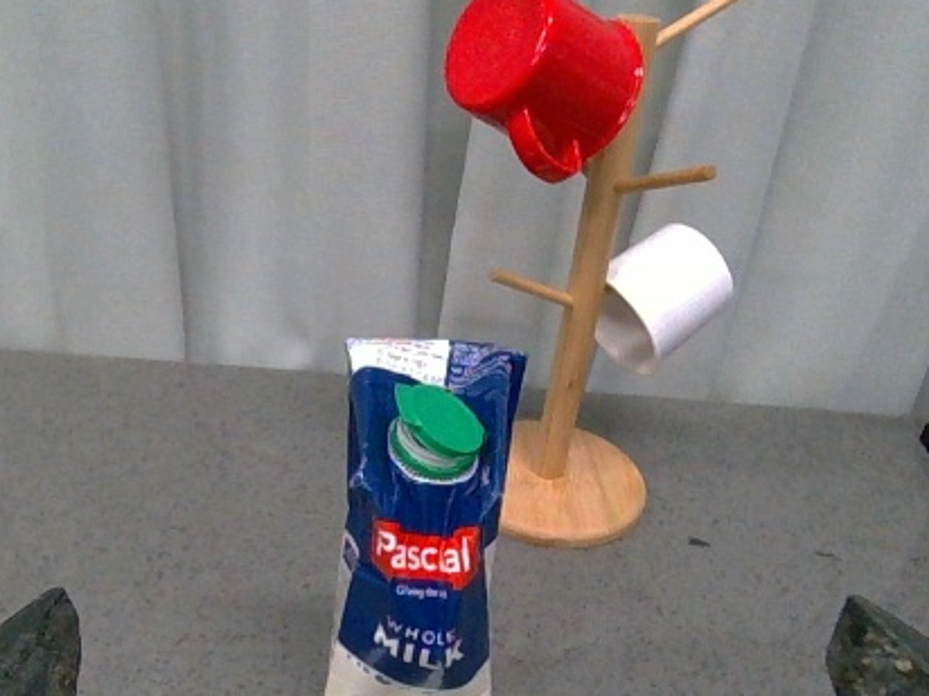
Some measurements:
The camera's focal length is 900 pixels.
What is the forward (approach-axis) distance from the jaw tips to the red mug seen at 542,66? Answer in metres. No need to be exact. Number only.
0.35
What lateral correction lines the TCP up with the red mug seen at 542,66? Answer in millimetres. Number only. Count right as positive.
70
